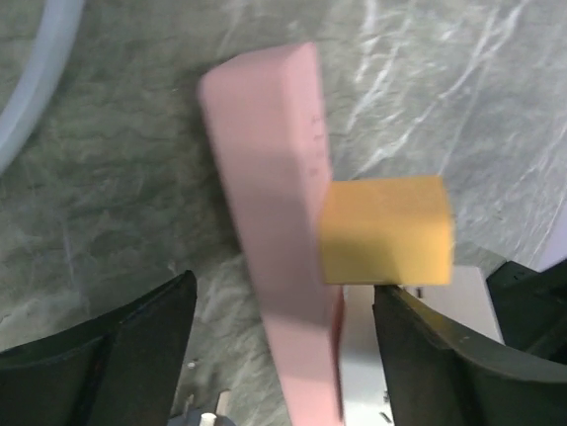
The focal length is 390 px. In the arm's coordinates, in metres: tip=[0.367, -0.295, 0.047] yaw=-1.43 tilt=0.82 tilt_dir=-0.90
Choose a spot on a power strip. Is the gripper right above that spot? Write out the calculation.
Power strip: pixel (463, 300)
Spot straight below the gripper: (283, 284)
Gap right in the image ≈ 0.055 m
Gap up in the image ≈ -0.009 m
Image right, in the arm's axes = (cos(yaw), sin(yaw)) = (cos(-1.43), sin(-1.43)) = (0.140, -0.990)
Image up, in the arm's axes = (-sin(yaw), cos(yaw)) = (0.990, 0.140)
Move = gap right × image right + gap up × image up = 0.055 × (0.140, -0.990) + (-0.009) × (0.990, 0.140) = (-0.001, -0.056) m
Target = tip + move = (0.367, -0.295) + (-0.001, -0.056) = (0.366, -0.351) m
Distance to move = √((-0.001)² + (-0.056)²) = 0.056 m
Lined up (within 0.02 m)? 0.056 ≥ 0.02, so no
